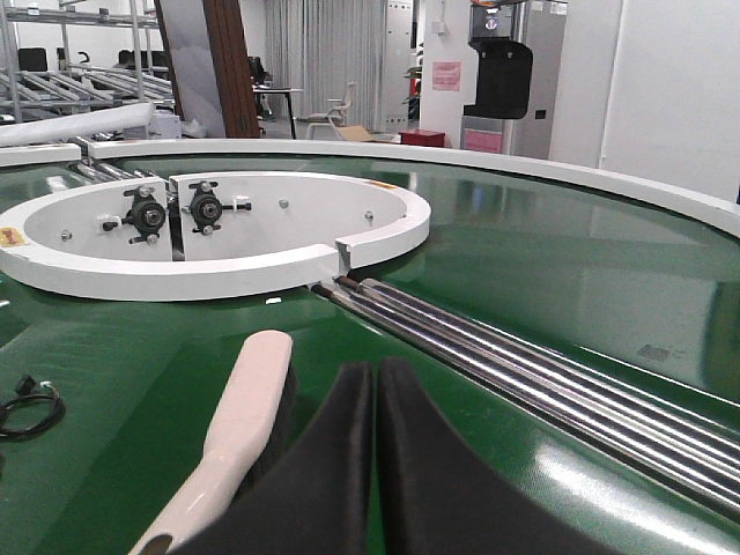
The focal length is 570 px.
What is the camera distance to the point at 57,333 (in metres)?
0.56

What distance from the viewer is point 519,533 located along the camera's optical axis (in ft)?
0.20

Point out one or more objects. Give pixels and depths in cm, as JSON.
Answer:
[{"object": "broom", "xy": [237, 434], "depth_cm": 32.2}]

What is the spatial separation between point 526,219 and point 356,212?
0.32m

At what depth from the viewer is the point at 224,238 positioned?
1.17m

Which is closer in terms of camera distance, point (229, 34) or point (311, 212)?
point (311, 212)

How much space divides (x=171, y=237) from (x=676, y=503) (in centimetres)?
96.3

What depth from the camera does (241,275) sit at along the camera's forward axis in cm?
63.4

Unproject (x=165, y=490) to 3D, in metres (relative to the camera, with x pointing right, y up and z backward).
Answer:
(-0.129, -0.147, -0.361)

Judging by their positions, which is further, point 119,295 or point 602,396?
point 119,295

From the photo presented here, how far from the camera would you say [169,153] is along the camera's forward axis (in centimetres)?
159.6

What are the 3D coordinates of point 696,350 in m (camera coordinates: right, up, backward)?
(0.311, -0.090, -0.556)

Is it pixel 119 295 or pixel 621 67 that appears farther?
pixel 621 67

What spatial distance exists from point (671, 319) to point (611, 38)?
10.455ft

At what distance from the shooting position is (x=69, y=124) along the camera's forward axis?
183.7 centimetres

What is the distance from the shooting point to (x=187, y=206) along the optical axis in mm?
1114

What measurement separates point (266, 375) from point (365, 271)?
0.38m

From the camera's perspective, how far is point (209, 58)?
2.02 m
